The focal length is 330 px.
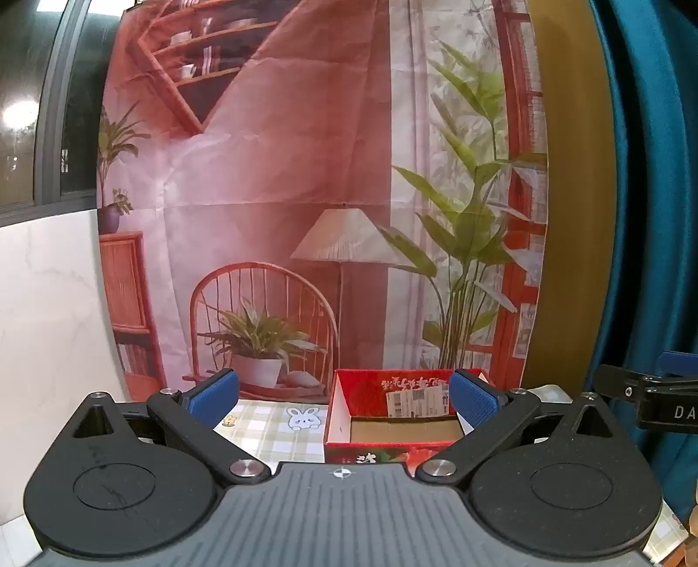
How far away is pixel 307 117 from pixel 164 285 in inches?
22.20

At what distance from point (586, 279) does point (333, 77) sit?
2.721 ft

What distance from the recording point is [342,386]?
62.8 centimetres

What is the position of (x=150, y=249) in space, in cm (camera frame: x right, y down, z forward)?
(-51.4, -12.0, 76.1)

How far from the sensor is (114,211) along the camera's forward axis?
739 mm

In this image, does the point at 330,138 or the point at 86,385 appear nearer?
the point at 330,138

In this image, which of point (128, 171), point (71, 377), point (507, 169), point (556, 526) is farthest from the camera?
point (71, 377)

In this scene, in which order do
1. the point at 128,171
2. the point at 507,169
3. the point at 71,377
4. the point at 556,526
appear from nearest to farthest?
the point at 556,526 → the point at 507,169 → the point at 128,171 → the point at 71,377

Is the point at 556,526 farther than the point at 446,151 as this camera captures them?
No

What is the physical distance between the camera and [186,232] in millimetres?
743

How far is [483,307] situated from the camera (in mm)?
723

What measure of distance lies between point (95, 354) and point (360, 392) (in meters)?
0.935

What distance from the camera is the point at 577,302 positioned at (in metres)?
0.725

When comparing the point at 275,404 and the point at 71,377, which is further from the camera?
the point at 71,377

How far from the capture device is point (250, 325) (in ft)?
2.606

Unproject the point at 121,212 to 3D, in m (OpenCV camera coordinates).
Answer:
(-0.617, -0.230, 0.738)

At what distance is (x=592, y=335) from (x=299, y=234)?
857 mm

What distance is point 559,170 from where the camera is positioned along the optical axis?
650mm

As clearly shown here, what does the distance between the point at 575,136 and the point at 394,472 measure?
94.1cm

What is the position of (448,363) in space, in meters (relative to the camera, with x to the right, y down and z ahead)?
(0.264, 0.173, 0.769)

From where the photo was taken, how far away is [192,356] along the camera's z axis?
84.2 centimetres

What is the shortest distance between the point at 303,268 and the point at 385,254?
190 millimetres

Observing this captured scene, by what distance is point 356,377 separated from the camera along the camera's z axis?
622 millimetres
